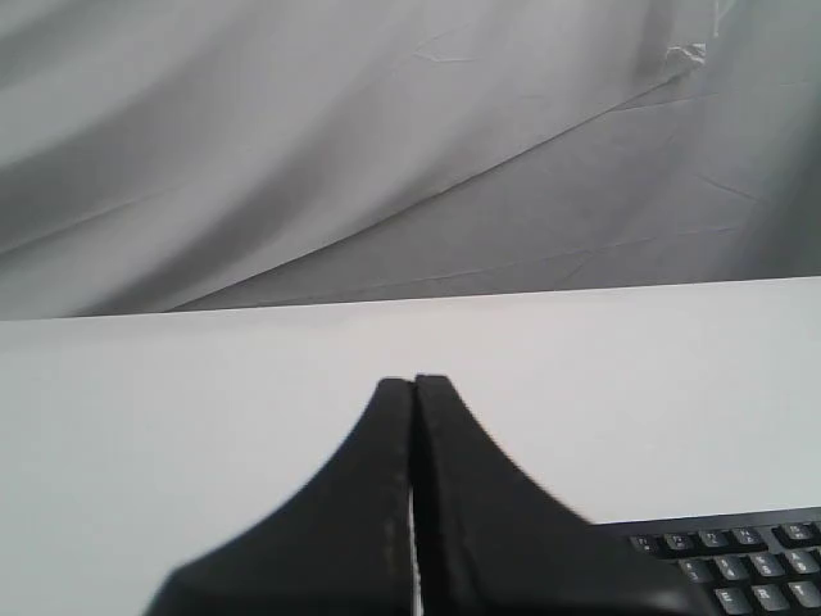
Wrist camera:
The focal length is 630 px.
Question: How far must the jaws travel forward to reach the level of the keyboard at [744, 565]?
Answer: 6.8cm forward.

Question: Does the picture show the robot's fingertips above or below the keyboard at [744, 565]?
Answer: Above.

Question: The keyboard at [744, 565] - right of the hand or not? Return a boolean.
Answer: True

